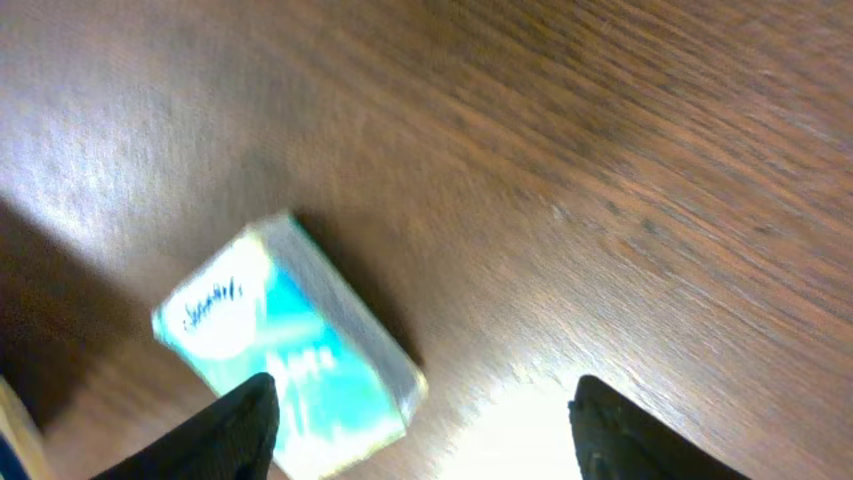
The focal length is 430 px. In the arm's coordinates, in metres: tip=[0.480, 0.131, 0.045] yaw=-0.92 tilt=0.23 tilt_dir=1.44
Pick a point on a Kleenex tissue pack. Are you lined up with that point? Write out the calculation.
Kleenex tissue pack: pixel (264, 314)
Where the gripper would land: (447, 306)
Offset right in the picture: about -0.049 m
Offset up in the picture: about 0.006 m
Picture right, in the arm's axes = (cos(yaw), sin(yaw)) = (cos(-0.92), sin(-0.92)) = (0.606, -0.796)
Picture up, in the arm's axes = (-sin(yaw), cos(yaw)) = (0.796, 0.606)
Move = offset right * picture right + offset up * picture up = -0.049 * (0.606, -0.796) + 0.006 * (0.796, 0.606) = (-0.025, 0.043) m
Goal = tip + move = (0.480, 0.131) + (-0.025, 0.043) = (0.455, 0.174) m
Distance to move = sqrt((-0.025)^2 + 0.043^2) = 0.050 m
Lined up (within 0.02 m)? 0.050 >= 0.02, so no
